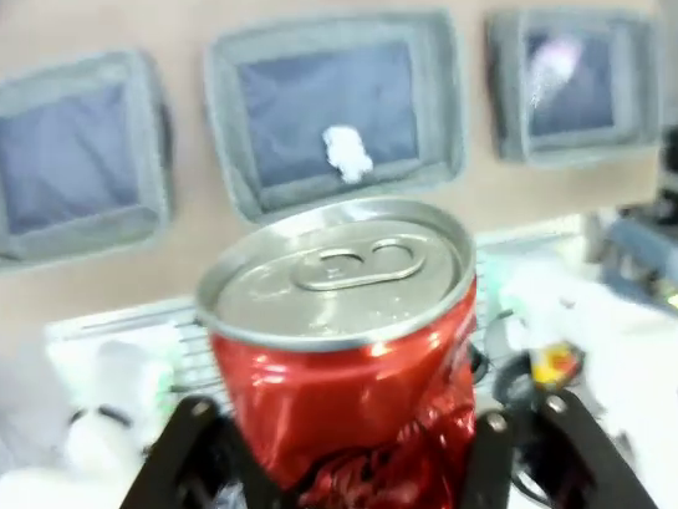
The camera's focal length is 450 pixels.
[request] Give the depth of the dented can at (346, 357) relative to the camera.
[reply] 88 mm
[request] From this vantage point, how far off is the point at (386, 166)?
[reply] 576 mm
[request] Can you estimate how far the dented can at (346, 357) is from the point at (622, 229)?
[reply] 1945 mm
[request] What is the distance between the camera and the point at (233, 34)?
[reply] 416 mm
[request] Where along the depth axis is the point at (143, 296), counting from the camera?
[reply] 573 mm
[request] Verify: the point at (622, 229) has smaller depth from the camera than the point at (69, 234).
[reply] no
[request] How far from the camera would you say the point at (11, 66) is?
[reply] 434 mm
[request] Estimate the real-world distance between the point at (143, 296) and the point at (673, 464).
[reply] 749 mm
